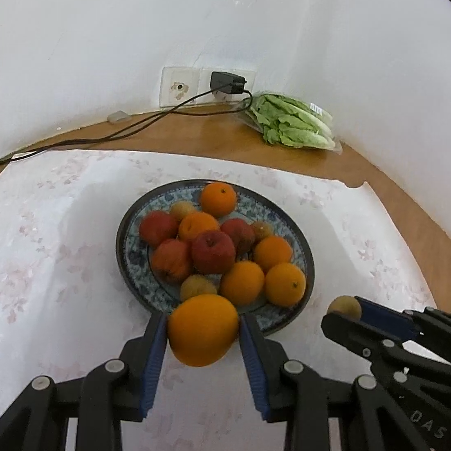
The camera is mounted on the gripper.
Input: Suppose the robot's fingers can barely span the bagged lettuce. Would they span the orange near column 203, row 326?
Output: yes
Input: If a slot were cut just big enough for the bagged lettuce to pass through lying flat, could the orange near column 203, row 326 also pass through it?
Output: yes
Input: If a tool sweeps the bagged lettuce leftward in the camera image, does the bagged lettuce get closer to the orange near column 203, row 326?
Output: yes
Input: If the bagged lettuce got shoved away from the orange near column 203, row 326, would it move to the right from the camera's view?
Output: yes
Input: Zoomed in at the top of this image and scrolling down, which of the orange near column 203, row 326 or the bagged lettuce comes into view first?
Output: the bagged lettuce
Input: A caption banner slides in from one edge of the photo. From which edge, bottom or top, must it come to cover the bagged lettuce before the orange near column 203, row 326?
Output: top
